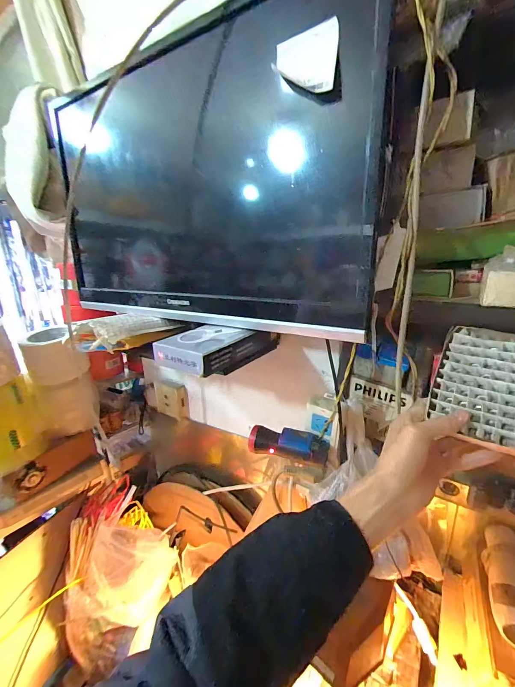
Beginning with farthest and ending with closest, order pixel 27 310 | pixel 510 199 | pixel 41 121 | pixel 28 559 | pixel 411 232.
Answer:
pixel 27 310 → pixel 41 121 → pixel 28 559 → pixel 510 199 → pixel 411 232

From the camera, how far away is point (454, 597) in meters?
0.659

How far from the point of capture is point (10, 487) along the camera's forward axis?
0.616 metres

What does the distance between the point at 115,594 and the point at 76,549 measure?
0.128 metres

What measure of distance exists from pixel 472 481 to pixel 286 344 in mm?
365

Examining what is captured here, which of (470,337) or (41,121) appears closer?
(470,337)

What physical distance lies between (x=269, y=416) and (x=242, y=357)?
223 mm

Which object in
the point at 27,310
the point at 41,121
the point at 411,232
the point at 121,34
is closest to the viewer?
the point at 411,232

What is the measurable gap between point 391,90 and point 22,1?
1160 mm

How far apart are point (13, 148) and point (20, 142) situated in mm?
27

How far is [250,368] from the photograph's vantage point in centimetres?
63.9

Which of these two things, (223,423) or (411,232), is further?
(223,423)

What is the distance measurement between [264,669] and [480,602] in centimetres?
55.5

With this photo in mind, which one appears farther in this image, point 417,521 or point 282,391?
point 282,391

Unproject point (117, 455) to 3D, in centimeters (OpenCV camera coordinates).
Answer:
(-42.4, 34.0, 92.9)

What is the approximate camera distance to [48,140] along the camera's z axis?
75.4 cm

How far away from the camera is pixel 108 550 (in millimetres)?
650

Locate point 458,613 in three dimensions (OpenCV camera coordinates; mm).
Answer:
(417, 558, 636)

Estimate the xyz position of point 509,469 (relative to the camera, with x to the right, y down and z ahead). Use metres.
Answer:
(0.371, 0.185, 0.451)

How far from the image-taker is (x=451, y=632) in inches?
24.66

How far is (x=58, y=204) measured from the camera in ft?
2.310

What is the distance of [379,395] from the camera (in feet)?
1.701

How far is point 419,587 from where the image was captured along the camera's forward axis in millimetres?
763
